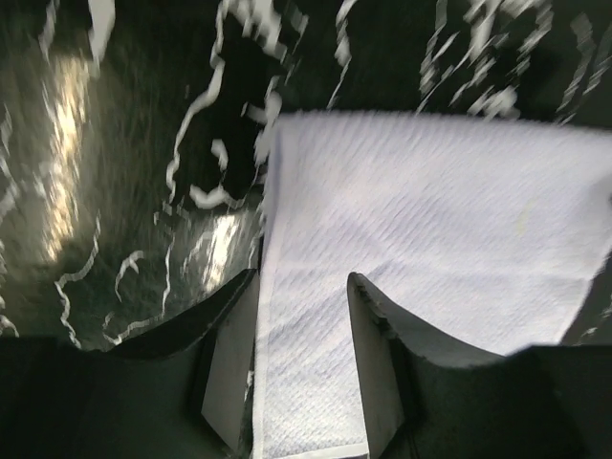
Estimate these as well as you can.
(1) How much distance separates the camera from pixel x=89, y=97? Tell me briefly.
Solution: The estimated depth of pixel x=89, y=97 from the camera is 6 inches.
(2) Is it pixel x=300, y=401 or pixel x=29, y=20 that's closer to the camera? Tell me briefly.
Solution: Weighing pixel x=300, y=401 against pixel x=29, y=20 for camera distance, the nearer is pixel x=29, y=20.
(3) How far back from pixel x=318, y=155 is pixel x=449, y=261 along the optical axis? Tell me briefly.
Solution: The camera's distance to pixel x=449, y=261 is greater than its distance to pixel x=318, y=155 by 2 inches.
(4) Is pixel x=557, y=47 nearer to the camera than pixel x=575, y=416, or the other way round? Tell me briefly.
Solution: In the comparison between pixel x=575, y=416 and pixel x=557, y=47, the closer to the camera is pixel x=575, y=416.
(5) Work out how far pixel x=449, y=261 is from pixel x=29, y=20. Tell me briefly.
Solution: The actual distance between pixel x=449, y=261 and pixel x=29, y=20 is close to 9 inches.
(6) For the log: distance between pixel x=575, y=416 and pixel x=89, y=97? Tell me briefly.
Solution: A straight line from pixel x=575, y=416 to pixel x=89, y=97 would be 7 inches long.
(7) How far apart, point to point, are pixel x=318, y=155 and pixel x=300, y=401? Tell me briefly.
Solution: Between pixel x=318, y=155 and pixel x=300, y=401, the distance is 7 inches.
